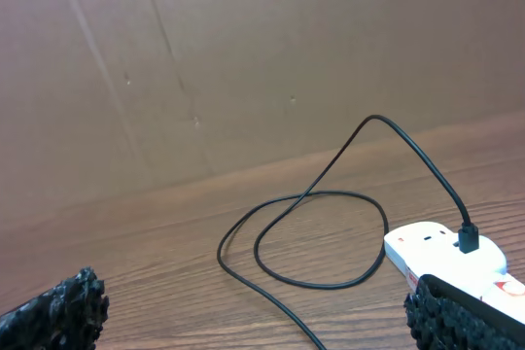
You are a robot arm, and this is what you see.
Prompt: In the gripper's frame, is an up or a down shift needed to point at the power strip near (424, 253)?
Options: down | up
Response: down

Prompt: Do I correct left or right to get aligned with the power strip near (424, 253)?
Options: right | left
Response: right

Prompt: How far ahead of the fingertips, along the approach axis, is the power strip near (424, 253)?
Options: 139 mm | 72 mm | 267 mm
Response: 139 mm

